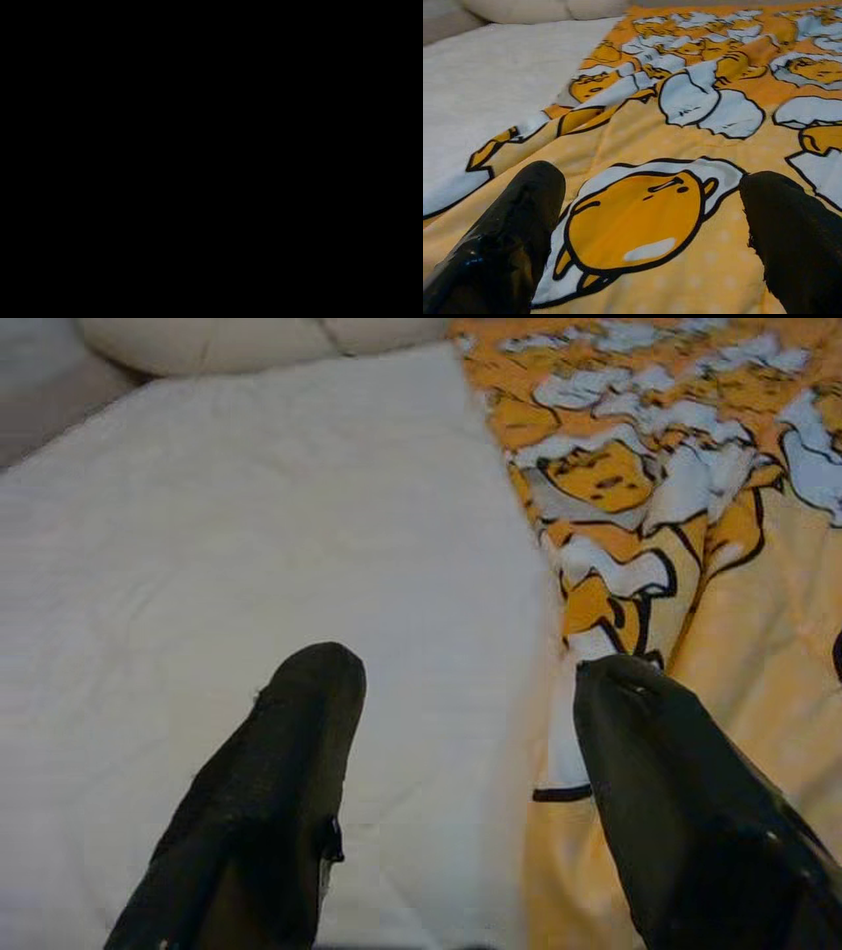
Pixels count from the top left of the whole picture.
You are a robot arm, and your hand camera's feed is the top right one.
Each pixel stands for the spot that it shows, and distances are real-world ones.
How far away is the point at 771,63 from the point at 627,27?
0.53m

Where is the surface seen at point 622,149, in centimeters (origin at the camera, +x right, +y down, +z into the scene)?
(-1.2, -0.9, 35.1)

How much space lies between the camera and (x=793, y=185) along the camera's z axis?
83mm

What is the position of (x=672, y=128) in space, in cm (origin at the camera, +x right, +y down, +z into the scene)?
(6.0, -4.1, 38.8)

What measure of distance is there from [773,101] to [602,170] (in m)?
0.31

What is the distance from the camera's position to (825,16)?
82.1 centimetres

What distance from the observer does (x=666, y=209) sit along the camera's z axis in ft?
0.90

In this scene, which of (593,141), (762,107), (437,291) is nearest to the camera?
(437,291)

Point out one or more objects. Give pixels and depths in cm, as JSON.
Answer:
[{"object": "blanket", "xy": [639, 216], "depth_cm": 27.2}]

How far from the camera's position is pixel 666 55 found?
2.077ft

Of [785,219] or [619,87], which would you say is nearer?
[785,219]

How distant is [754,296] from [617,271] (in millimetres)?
115

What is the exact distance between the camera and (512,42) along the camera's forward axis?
92.8 cm

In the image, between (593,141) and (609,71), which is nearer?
(593,141)

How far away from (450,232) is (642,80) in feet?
1.24

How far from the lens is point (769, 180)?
0.09 metres

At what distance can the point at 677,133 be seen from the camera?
0.38 m

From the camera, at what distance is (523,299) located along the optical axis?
6.7 centimetres
